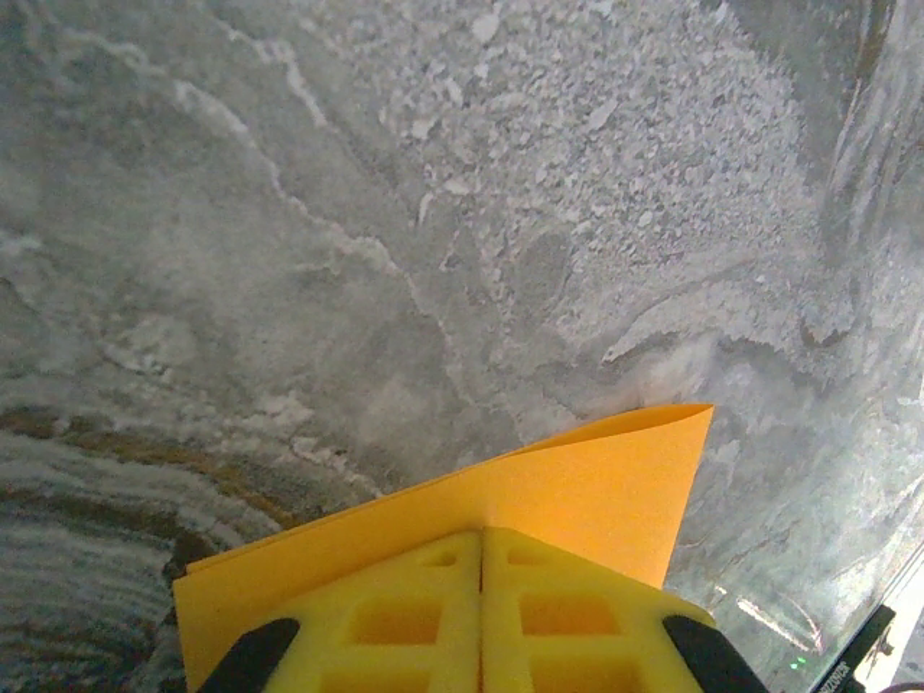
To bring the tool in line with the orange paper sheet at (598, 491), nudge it right.
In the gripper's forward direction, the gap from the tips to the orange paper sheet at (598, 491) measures 1.6 cm.
